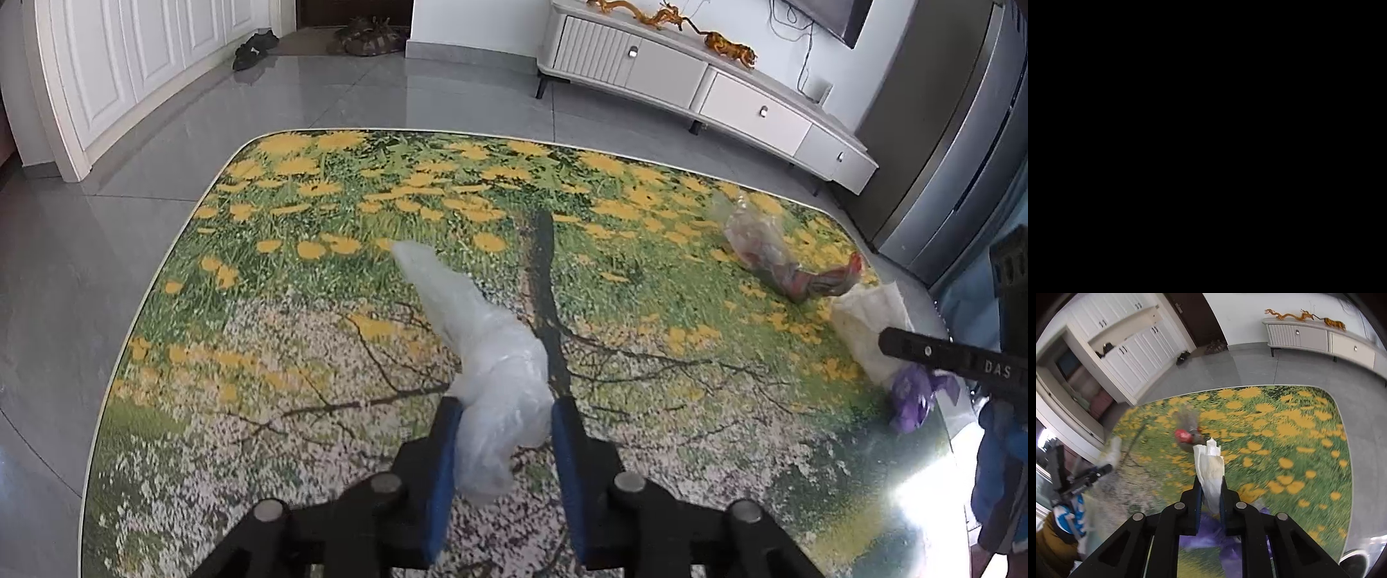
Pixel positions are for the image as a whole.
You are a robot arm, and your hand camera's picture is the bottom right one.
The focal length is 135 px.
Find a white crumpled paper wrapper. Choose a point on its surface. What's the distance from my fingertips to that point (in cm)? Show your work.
Where the fingertips would meet: at (1210, 483), depth ≈ 12.9 cm
White crumpled paper wrapper: at (1211, 468), depth ≈ 11.0 cm
Ahead = object depth - fingertip depth = 11.0 - 12.9 = -1.9 cm
Right of the fingertips ≈ 0.1 cm
Down from the fingertips ≈ -1.8 cm
Distance = √(ahead² + right² + down²) = √((-1.9)² + 0.1² + (-1.8)²) = 2.6 cm
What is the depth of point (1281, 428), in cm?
14.4
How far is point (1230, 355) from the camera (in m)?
1.39
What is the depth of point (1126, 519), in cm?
16.4
